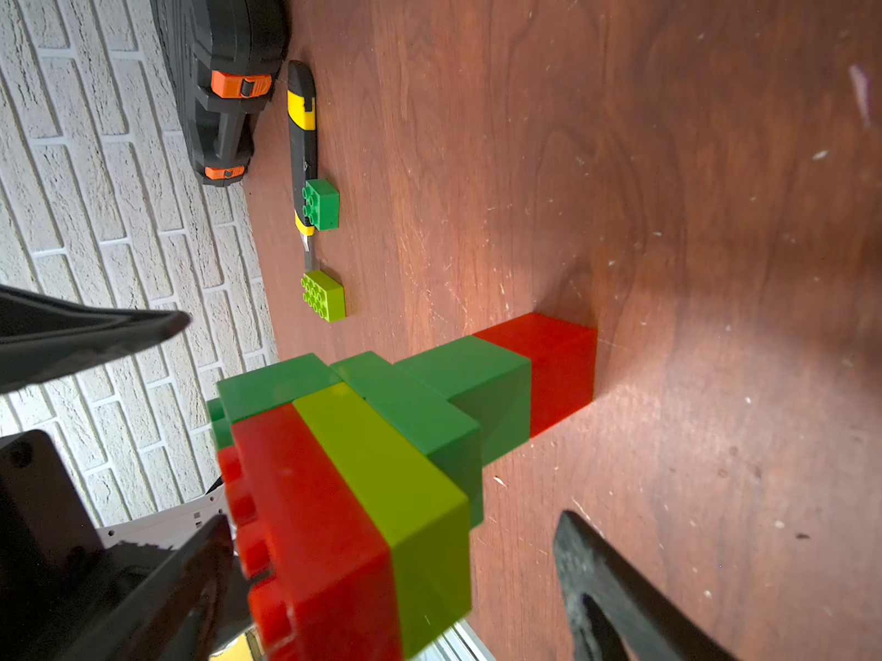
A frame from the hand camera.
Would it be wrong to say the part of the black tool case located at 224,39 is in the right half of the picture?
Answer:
Yes
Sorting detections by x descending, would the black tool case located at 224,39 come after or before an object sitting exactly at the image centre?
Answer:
After
